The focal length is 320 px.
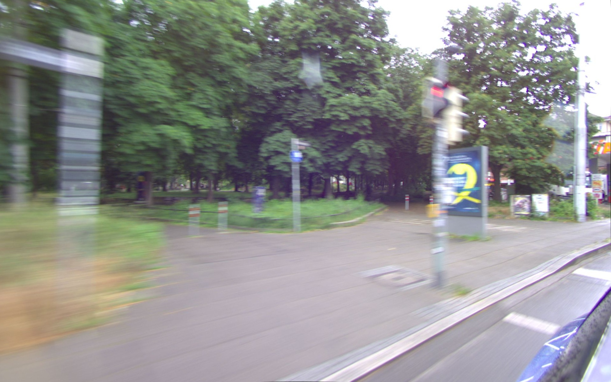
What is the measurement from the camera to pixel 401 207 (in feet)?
72.7

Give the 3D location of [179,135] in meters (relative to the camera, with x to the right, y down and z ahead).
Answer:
(-5.44, -2.22, 14.13)

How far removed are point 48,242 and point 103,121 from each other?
12.2 meters

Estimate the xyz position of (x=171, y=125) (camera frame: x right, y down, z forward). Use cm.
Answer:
(-607, -277, 1480)

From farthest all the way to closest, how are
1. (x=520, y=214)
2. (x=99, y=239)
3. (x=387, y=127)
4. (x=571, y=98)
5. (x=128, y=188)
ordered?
(x=128, y=188)
(x=387, y=127)
(x=571, y=98)
(x=520, y=214)
(x=99, y=239)

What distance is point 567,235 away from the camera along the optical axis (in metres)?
9.38

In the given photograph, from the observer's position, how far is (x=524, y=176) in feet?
60.2

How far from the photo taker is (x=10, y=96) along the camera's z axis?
35.3 ft

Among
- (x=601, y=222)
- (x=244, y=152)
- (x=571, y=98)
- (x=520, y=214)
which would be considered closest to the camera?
(x=601, y=222)

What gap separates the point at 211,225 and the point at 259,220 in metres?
1.91

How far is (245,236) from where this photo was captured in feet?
30.6

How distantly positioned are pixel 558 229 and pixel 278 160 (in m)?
14.1

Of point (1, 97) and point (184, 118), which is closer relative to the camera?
point (1, 97)

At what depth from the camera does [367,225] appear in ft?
38.9

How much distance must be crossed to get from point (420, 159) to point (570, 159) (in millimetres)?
14688

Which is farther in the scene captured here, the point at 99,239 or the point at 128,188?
the point at 128,188

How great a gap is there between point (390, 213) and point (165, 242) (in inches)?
482

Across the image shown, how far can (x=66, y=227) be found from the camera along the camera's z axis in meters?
5.60

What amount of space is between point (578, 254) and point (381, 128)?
18.2 meters

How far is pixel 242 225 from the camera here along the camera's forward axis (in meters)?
11.8

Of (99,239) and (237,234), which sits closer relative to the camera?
(99,239)

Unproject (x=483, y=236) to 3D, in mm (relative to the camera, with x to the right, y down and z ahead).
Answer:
(5087, 1301, 8809)

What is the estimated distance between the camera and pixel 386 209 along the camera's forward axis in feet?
64.6
